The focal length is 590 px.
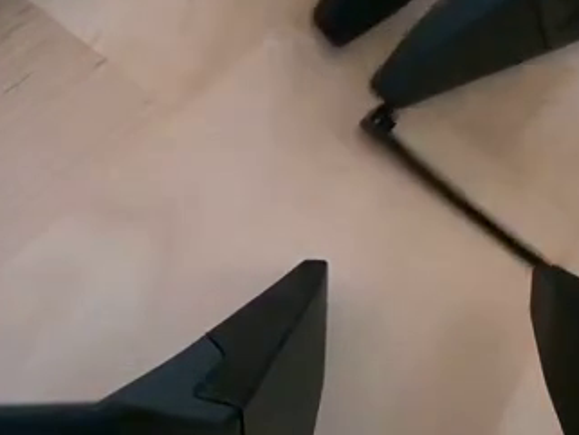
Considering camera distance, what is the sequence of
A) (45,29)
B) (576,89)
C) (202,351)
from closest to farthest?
(202,351), (45,29), (576,89)

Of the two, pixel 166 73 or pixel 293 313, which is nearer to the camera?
pixel 293 313

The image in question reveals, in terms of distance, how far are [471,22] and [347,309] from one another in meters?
0.058

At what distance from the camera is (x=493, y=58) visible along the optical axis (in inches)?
4.18

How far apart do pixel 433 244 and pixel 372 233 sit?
0.014 m

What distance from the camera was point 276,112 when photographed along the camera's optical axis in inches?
4.88

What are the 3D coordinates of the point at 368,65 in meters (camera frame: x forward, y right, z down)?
(0.133, 0.019, -0.035)

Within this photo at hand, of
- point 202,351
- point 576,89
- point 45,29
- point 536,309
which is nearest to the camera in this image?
point 202,351

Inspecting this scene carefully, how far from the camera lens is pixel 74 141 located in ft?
0.370

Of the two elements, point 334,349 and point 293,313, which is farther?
point 334,349

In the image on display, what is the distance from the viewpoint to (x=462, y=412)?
10.7 cm

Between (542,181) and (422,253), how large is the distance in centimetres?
3.8

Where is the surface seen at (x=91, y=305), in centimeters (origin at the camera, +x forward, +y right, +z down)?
(10.2, -3.2, 1.4)

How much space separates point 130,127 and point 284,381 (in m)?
0.063

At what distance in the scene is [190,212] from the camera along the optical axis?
11.2cm

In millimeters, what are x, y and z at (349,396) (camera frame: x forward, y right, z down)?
(104, 11, 32)

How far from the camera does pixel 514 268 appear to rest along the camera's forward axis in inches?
4.76

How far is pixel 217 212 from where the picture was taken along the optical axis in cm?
11.3

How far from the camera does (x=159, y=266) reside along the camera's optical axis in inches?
4.21

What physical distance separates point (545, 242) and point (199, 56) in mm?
86

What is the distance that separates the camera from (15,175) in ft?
0.356

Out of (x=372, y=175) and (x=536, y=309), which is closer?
(x=536, y=309)

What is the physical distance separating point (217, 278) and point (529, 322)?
64 millimetres
